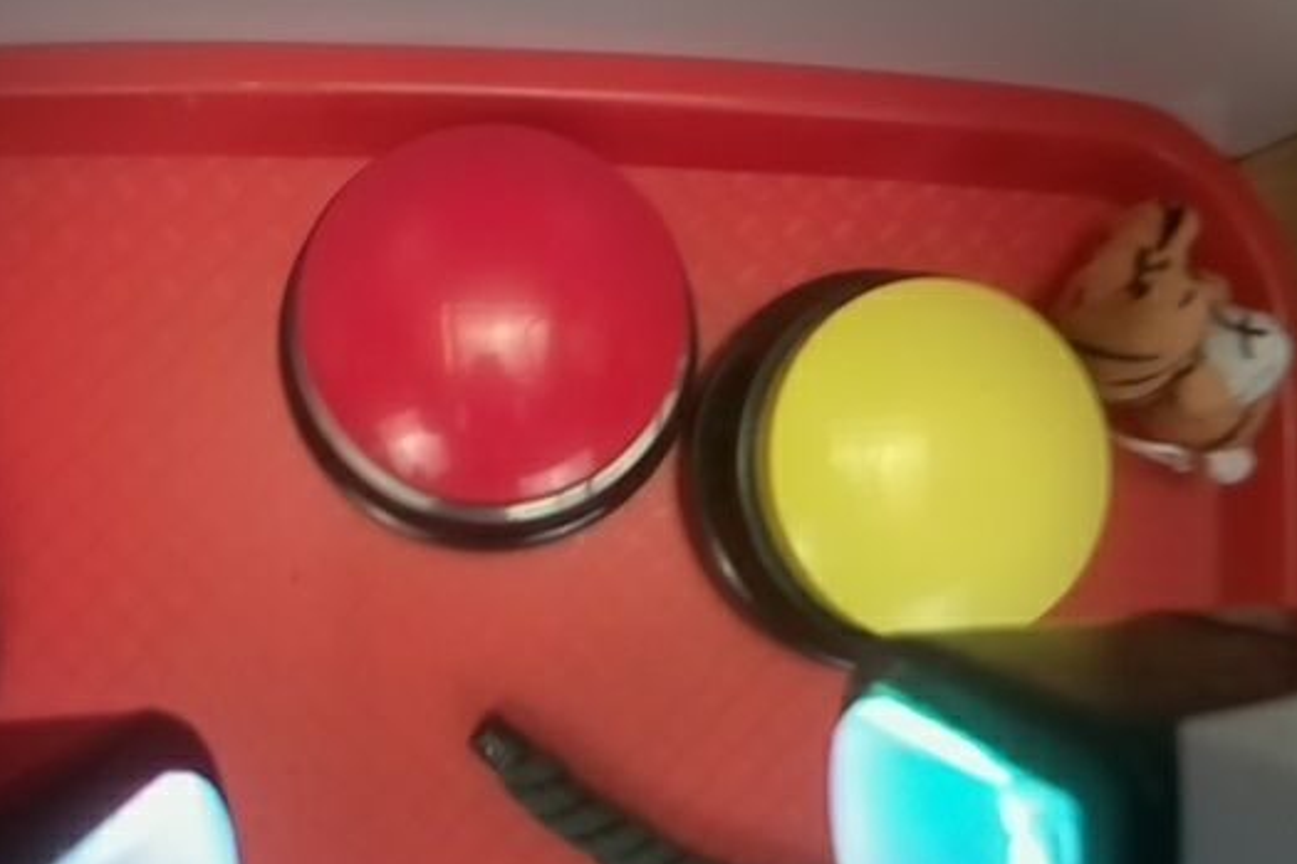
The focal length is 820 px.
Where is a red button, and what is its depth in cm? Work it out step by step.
Location: (491, 315)
Edges: (421, 526), (556, 136)
Apparent span = √((556 - 421)² + (526 - 136)²) = 413 px
Physical span ≈ 7.8 cm
Distance from the camera = focal length · physical span / apparent span = 820 · 7.8 / 413 = 15.5 cm
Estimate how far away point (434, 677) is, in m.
0.175
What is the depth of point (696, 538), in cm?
17.8
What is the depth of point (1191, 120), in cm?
18.5
